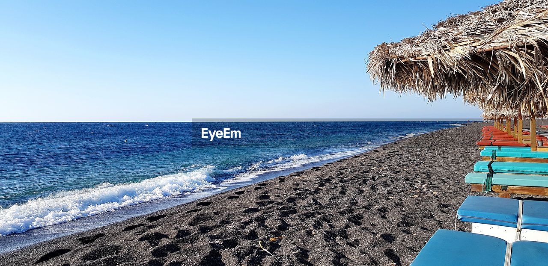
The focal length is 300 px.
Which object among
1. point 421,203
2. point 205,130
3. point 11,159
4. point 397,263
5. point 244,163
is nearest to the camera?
point 397,263

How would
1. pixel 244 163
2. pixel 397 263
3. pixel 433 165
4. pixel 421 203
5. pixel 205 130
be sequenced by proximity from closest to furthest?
1. pixel 397 263
2. pixel 421 203
3. pixel 433 165
4. pixel 244 163
5. pixel 205 130

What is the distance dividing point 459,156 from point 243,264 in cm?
1043

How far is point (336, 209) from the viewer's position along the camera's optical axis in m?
4.77

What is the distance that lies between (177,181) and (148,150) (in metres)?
14.6

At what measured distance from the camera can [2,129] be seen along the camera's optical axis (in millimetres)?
66750

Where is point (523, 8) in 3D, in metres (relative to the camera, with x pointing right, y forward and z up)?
(2.30, 2.75, 1.15)

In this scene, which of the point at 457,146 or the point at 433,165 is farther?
the point at 457,146

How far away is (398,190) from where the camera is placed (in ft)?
19.1

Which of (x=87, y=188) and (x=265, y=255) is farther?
(x=87, y=188)

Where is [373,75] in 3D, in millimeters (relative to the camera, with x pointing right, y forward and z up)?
(1210, 3604, 692)

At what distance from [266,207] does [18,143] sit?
3616cm

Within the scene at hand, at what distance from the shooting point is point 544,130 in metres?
23.6

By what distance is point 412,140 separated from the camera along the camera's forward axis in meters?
21.4

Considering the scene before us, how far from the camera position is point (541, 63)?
8.33 ft

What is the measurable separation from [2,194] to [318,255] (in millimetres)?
9992

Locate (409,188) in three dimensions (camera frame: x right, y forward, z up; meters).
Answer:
(2.70, 5.95, -1.12)

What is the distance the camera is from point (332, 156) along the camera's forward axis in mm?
16125

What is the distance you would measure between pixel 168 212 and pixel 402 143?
711 inches

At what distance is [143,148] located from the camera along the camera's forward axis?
24047 millimetres

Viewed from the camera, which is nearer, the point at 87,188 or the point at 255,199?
the point at 255,199

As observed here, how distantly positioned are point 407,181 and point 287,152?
1262 cm

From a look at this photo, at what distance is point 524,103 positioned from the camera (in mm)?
5090
